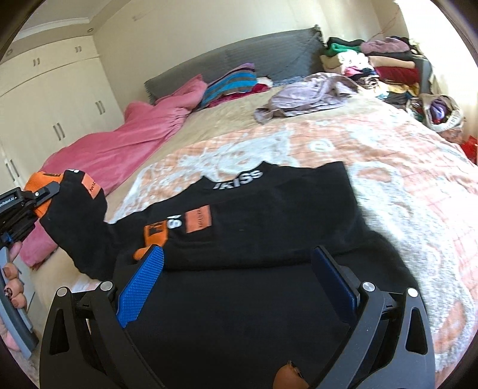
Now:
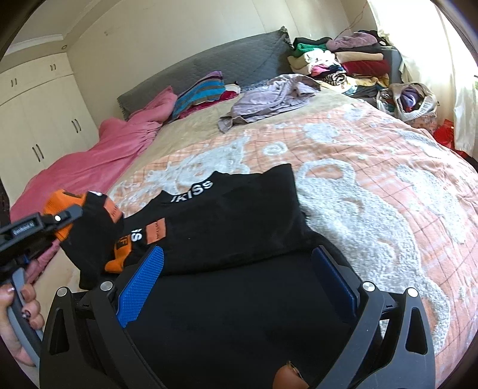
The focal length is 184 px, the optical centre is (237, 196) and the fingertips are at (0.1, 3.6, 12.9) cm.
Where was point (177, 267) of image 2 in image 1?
[227, 260]
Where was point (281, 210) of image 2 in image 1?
[341, 207]
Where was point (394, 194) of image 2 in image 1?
[436, 203]
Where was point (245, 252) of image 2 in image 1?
[308, 248]
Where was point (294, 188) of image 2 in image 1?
[350, 187]
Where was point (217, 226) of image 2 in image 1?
[272, 219]
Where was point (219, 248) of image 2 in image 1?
[277, 243]
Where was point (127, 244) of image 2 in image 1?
[162, 231]
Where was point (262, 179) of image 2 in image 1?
[316, 174]
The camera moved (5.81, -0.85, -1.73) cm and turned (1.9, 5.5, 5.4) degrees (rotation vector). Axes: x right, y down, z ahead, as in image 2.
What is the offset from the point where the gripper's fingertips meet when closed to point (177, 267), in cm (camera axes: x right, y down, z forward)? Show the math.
Same point in image 1: (227, 260)
Lens distortion: too large to triangulate
Depth ≈ 22.3 cm
Right of the camera ≈ -8.0 cm
Down from the camera ≈ 9.5 cm
Offset = (right, down, depth) - fingertips = (-8.0, 9.5, 22.3) - (0.1, 3.6, 12.9) = (-8.1, 5.9, 9.4) cm
Would closing now pinch that exact spot? no
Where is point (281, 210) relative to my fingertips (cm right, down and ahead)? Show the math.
Same point in image 1: (341, 207)
Lens distortion: too large to triangulate
Depth ≈ 24.3 cm
Right of the camera = (x - centre x) · depth / focal length = (281 - 237) · 24.3 / 184 = 5.8 cm
Down from the camera = (y - centre y) · depth / focal length = (210 - 196) · 24.3 / 184 = 1.8 cm
Offset = (right, down, depth) - fingertips = (5.8, 1.8, 24.3) - (0.1, 3.6, 12.9) = (5.7, -1.8, 11.4) cm
Would closing now pinch that exact spot? no
